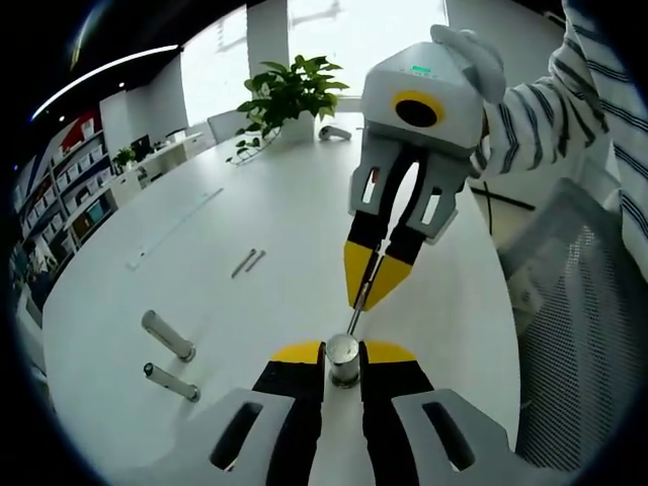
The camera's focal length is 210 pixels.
**Which is the more faraway one, the potted plant at (294,92) or the surface at (187,381)?
A. the surface at (187,381)
B. the potted plant at (294,92)**
B.

**Does the surface at (282,115) appear closer to the camera than the surface at (267,298) in this picture?
A. Yes
B. No**
B.

**Estimate how far from the lens the surface at (456,132) is.
A. 139 mm
B. 91 mm**
B.

